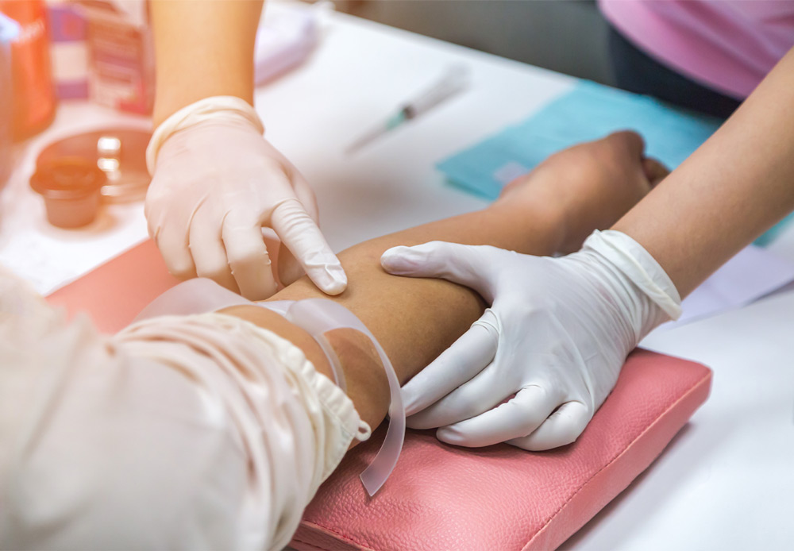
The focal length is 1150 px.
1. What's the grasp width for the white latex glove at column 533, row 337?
A gripper closing on the white latex glove at column 533, row 337 needs an opening of about 115 millimeters.
